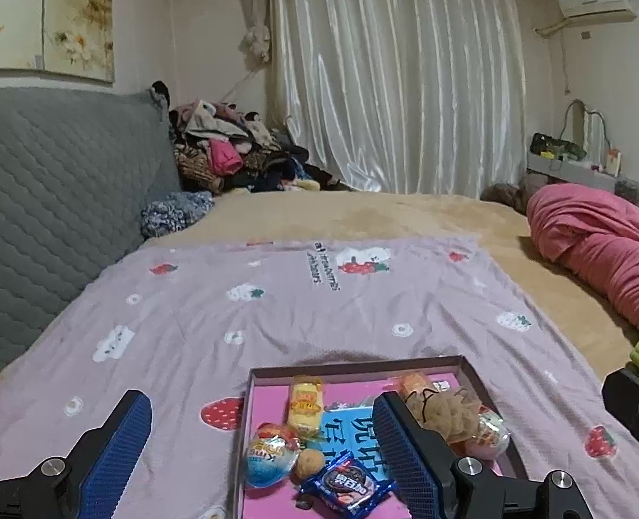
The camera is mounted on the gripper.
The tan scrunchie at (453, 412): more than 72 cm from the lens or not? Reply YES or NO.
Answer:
NO.
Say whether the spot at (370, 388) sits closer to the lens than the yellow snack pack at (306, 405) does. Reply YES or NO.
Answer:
NO.
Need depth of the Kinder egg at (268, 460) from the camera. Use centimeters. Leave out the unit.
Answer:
28.8
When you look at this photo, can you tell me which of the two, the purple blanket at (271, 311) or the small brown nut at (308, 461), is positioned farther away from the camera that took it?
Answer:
purple blanket
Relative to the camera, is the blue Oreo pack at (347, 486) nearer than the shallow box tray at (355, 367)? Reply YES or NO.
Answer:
YES.
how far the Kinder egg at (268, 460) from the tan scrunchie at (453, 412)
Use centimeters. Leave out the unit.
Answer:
18.8
